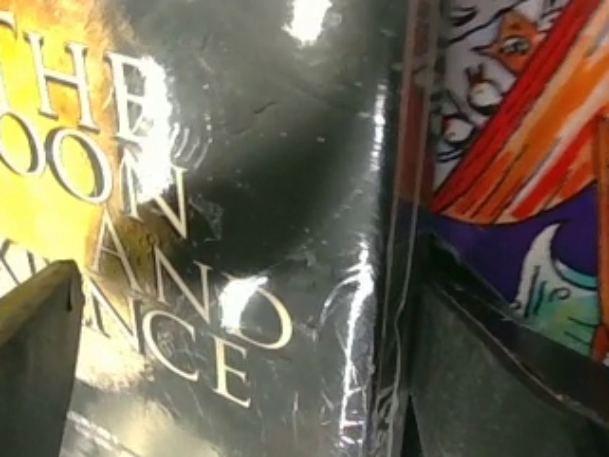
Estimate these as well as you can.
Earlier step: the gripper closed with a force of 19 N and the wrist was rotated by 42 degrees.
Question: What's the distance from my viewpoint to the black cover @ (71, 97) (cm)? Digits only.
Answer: 13.1

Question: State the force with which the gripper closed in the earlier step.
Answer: The gripper closed with a force of 19 N.

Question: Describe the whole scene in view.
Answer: A glossy, dark book cover with pale capital lettering and a yellow-orange patch fills much of the view, with bright glare spots on its surface. To its right is a colorful illustrated surface with red and orange stripes and a purple area. Dark gripper fingers show at the lower left and lower right.

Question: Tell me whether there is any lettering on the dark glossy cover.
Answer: Yes, there is pale lettering on the dark cover.

